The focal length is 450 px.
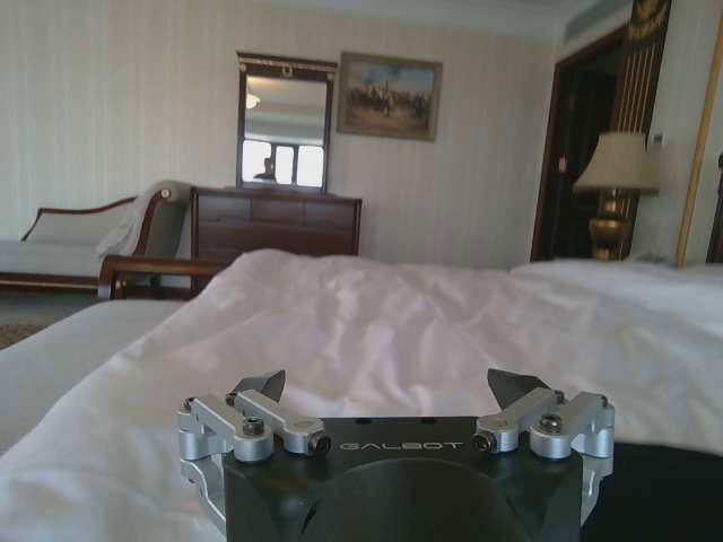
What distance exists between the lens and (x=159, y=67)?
3.26m

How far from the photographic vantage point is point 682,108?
236.6 cm

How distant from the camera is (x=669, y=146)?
243.7 cm

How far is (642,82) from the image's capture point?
2.64 m

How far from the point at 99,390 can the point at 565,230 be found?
3866 millimetres

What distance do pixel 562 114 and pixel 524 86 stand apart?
1.261 ft

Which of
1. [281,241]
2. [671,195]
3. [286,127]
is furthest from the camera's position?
[286,127]

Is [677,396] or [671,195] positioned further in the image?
[671,195]

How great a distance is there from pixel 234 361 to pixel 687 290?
111.9cm

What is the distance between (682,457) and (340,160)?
11.056 feet

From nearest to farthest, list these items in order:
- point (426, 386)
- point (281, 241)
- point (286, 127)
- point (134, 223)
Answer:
point (426, 386)
point (134, 223)
point (281, 241)
point (286, 127)

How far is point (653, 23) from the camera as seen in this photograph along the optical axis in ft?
8.42

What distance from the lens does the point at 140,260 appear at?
5.231ft

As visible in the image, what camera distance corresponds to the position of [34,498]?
0.25m

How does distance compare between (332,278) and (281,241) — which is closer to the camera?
(332,278)

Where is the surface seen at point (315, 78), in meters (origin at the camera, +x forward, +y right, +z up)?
(3.386, -0.366, 1.520)

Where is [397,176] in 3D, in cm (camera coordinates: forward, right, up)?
(363.3, 27.2, 82.2)

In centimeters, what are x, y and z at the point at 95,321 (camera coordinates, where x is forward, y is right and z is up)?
(126.3, -76.6, -12.5)

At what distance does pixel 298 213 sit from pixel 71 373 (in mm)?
2277

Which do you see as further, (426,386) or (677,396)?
(677,396)

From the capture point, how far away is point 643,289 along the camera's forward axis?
1220 millimetres

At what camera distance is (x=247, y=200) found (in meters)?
3.03

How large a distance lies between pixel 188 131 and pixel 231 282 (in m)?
2.88
